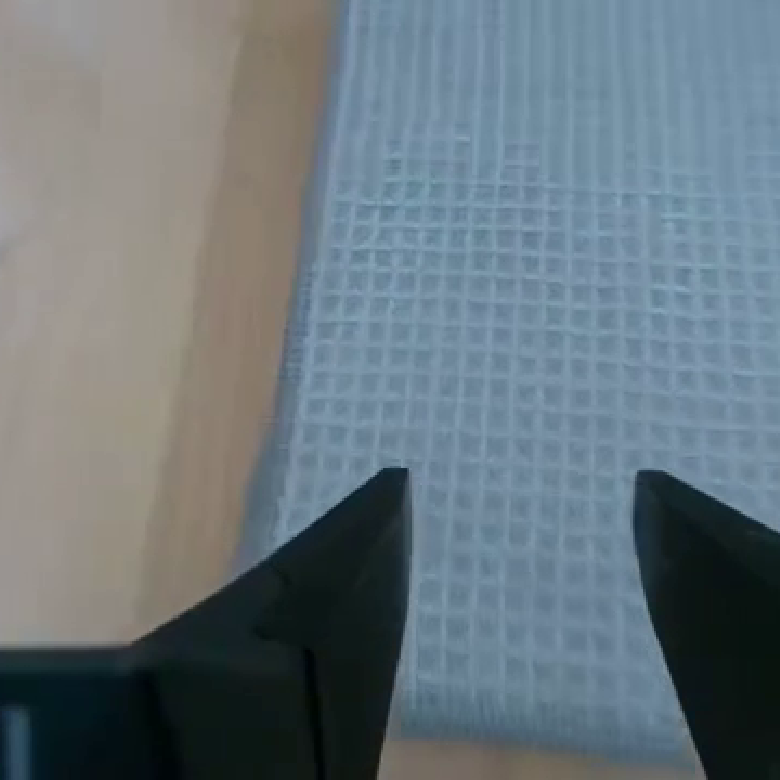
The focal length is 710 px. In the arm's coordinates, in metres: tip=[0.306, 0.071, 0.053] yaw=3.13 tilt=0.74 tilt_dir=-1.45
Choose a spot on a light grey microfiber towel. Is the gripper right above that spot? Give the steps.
Light grey microfiber towel: pixel (679, 261)
Going straight down, the gripper lands at: (542, 563)
Error right in the picture ≈ 0.038 m
Error up in the picture ≈ 0.077 m
Picture right, in the arm's axes = (cos(yaw), sin(yaw)) = (cos(3.13), sin(3.13)) = (-1.000, 0.012)
Picture up, in the arm's axes = (-sin(yaw), cos(yaw)) = (-0.012, -1.000)
Move = error right × picture right + error up × picture up = 0.038 × (-1.000, 0.012) + 0.077 × (-0.012, -1.000) = (-0.039, -0.077) m
Goal = tip + move = (0.306, 0.071) + (-0.039, -0.077) = (0.267, -0.006) m
Length of the move = √((-0.039)² + (-0.077)²) = 0.086 m
Lined up (within 0.02 m)? 0.086 ≥ 0.02, so no
